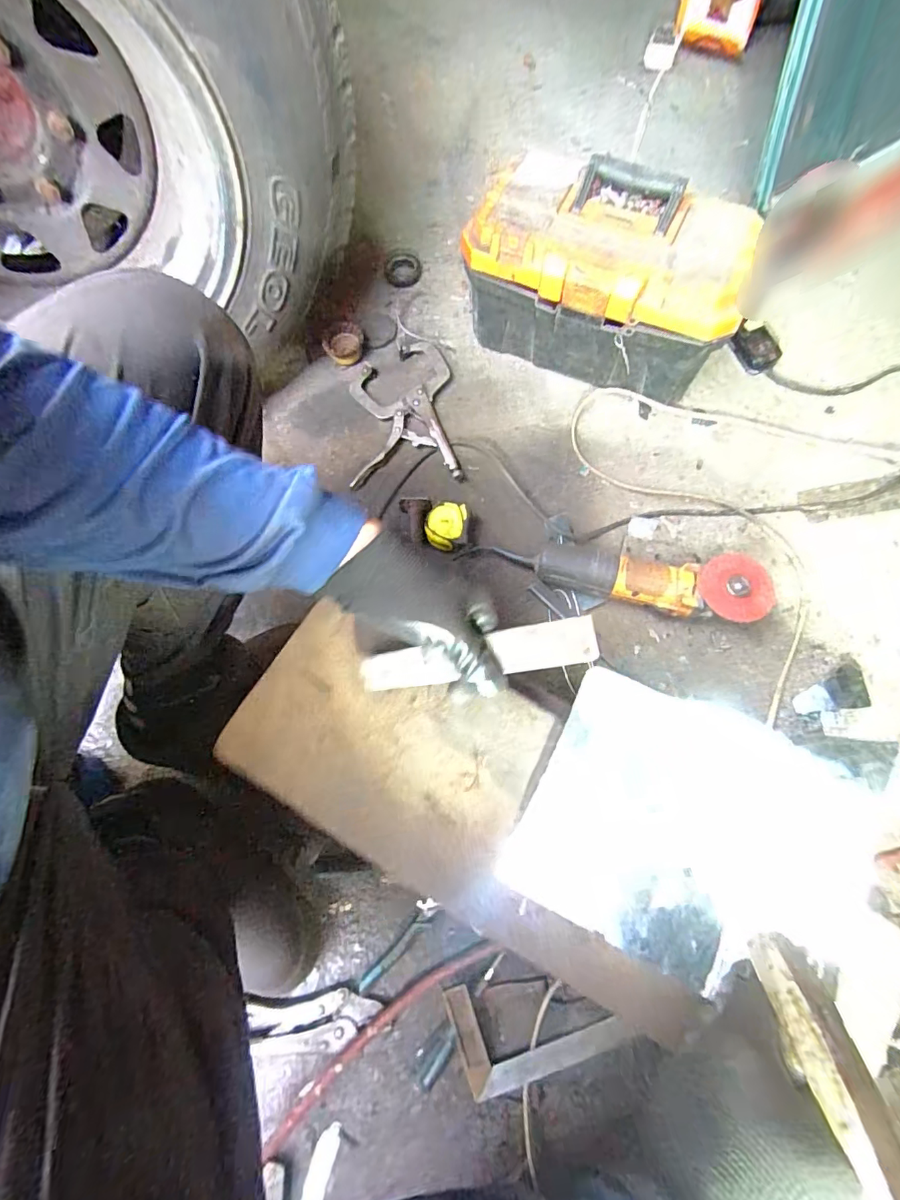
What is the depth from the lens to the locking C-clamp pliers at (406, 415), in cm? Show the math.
Edge pixels: (433, 344), (351, 487)
Real size parallel to the image plane ≈ 27.0 cm
Size in pixels = √((433 - 351)² + (487 - 344)²) = 165 px
Focal length ≈ 500 px
Depth = focal length × real size / size in pixels = 500 × 27.0 / 165 = 81.8 cm
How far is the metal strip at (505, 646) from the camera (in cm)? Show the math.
Edge pixels: (359, 673), (596, 638)
Real size parallel to the image plane ≈ 18.1 cm
Size in pixels = √((596 - 359)² + (673 - 638)²) = 240 px
Depth = focal length × real size / size in pixels = 500 × 18.1 / 240 = 37.7 cm
